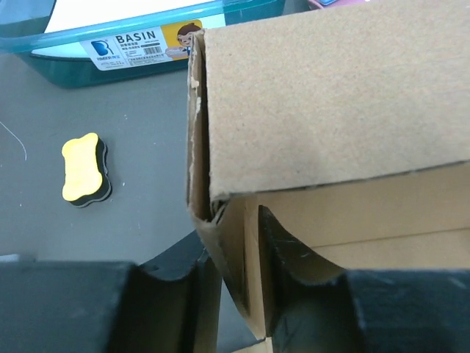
Input: How much more must the gripper move forward for its fingers to be level with the yellow sponge @ (87, 185)? A rough figure will do. Tell me briefly.
Output: The yellow sponge @ (87, 185): 8 cm.
Input: What distance is the box @ (336, 129) from the robot's fingertips? A rough figure will do. Answer in a sentence.
Output: It's 8 cm.
Input: What left-right shift would put the TCP in line with the yellow sponge @ (87, 185)? A rough figure will do. Tell me briefly.
Output: From here, 14 cm left.
